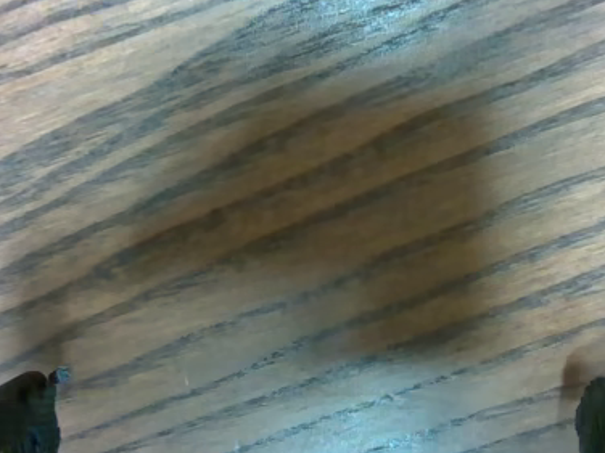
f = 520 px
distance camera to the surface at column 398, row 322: 10 cm
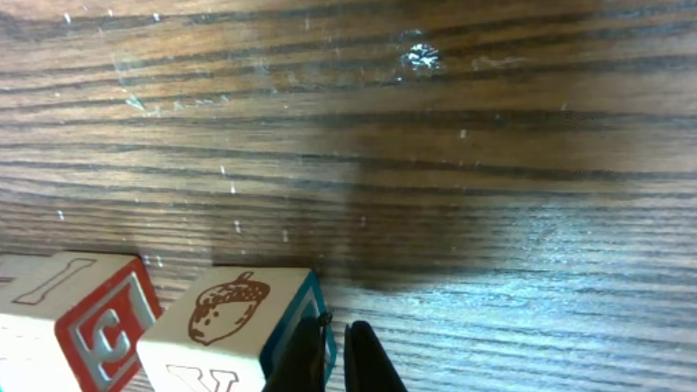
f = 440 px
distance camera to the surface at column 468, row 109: 8 cm
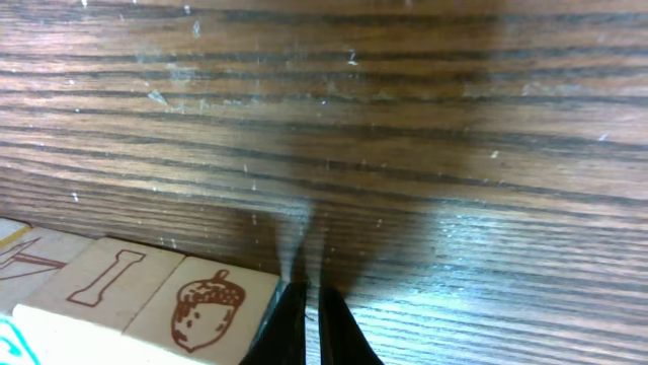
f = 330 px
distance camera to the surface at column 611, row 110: 6 cm
